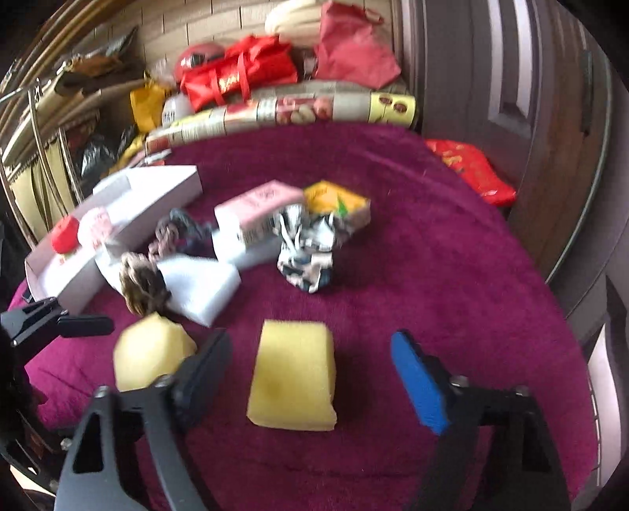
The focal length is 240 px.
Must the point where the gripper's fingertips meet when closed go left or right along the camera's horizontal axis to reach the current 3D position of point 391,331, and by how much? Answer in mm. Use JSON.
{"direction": "right", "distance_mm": 52}

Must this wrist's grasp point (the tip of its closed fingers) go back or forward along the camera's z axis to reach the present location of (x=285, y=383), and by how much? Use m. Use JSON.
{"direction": "back", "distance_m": 0.023}

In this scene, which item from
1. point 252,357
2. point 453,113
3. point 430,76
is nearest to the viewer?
point 252,357

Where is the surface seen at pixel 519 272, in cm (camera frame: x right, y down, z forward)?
(20.3, 0.7, 17.3)

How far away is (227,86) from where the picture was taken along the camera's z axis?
595mm

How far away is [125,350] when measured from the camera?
122mm

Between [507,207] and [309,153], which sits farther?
[507,207]

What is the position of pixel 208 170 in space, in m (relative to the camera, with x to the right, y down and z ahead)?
(-0.201, -0.186, 0.412)

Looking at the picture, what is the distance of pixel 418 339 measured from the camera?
14.6cm

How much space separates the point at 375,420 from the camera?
0.11 metres

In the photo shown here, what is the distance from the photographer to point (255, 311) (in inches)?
6.90

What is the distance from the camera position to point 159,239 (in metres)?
0.20

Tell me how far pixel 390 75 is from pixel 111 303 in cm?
81.8

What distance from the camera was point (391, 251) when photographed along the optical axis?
21.2 centimetres

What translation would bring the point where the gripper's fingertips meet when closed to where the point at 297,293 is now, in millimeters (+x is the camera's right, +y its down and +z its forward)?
(-13, -16, 56)

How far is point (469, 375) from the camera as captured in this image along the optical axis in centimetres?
12.0

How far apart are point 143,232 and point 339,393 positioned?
29.0cm

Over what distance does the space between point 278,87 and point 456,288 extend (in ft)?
2.62

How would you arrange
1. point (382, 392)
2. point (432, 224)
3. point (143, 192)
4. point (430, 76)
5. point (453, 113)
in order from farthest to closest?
point (453, 113), point (430, 76), point (143, 192), point (432, 224), point (382, 392)

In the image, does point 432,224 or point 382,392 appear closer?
point 382,392

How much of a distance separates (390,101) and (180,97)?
2.660 ft

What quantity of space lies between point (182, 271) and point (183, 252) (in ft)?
0.12

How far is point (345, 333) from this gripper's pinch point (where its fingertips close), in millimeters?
35

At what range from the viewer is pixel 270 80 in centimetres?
62.1

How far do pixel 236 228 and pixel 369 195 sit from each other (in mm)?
179

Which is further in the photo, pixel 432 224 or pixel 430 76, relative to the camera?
pixel 430 76

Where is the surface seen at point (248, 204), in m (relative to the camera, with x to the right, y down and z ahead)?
(-0.055, -0.053, 0.199)
